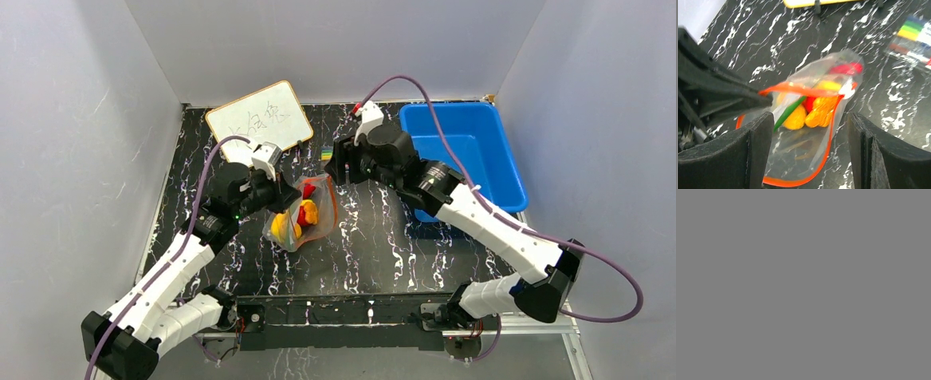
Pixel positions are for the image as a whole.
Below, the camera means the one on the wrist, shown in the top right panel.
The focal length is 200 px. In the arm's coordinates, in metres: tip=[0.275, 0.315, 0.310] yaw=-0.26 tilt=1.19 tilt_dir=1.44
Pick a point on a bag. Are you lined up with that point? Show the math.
Bag: pixel (809, 118)
Spot straight below the gripper: (859, 139)
Error right in the image ≈ -0.091 m
Error up in the image ≈ 0.041 m
Image right, in the arm's axes = (cos(yaw), sin(yaw)) = (cos(-0.26), sin(-0.26)) = (0.966, -0.257)
Image up, in the arm's axes = (-sin(yaw), cos(yaw)) = (0.257, 0.966)
Move = error right × image right + error up × image up = -0.091 × (0.966, -0.257) + 0.041 × (0.257, 0.966) = (-0.077, 0.063) m
Target = tip + move = (0.275, 0.315) + (-0.077, 0.063) = (0.198, 0.378) m
Distance to move = √((-0.077)² + 0.063²) = 0.099 m
Lined up (within 0.02 m)? 0.099 ≥ 0.02, so no
